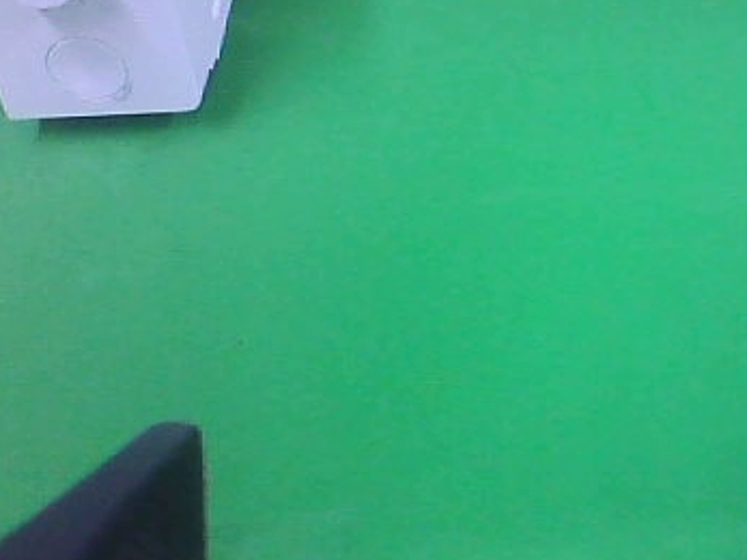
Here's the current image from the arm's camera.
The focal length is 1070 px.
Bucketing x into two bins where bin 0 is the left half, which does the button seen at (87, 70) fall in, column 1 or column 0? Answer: Column 0.
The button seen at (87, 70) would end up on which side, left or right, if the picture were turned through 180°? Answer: Right.
